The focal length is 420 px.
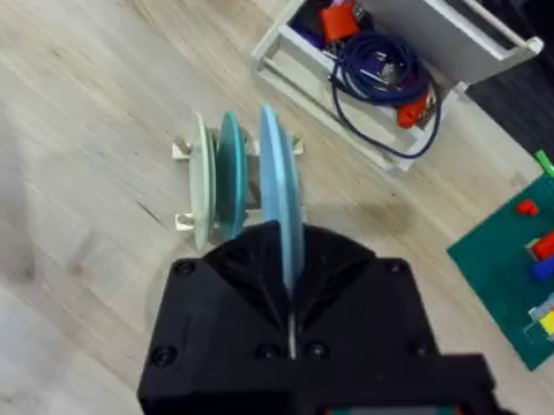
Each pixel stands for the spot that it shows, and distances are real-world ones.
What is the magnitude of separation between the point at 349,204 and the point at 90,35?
11.99 inches

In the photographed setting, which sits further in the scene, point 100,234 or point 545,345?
point 545,345

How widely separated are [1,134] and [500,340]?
1.777 feet

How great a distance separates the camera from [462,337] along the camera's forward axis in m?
0.443

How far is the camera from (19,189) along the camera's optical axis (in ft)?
1.311

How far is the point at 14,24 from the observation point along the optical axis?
0.403m

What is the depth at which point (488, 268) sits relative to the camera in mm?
446

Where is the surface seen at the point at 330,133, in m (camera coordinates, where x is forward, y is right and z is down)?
(0.434, 0.055, -0.077)

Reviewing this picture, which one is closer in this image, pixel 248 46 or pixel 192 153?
pixel 192 153

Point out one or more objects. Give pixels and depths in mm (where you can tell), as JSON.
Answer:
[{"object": "white tray", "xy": [438, 40], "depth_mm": 365}, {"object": "blue cable", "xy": [374, 62]}, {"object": "dish rack", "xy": [187, 219], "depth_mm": 403}, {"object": "light blue plate", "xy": [279, 173]}, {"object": "pale green plate", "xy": [203, 190]}]

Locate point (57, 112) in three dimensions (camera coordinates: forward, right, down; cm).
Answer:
(40.5, -20.9, -9.1)

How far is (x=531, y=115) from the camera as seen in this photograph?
1.487 m

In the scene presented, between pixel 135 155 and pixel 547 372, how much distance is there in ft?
1.608

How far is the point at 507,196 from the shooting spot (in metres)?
0.454

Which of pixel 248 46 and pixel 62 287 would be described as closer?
pixel 62 287

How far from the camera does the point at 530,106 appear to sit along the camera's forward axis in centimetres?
148.8

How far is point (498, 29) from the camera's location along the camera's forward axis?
0.307 meters

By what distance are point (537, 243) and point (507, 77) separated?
1.286 m
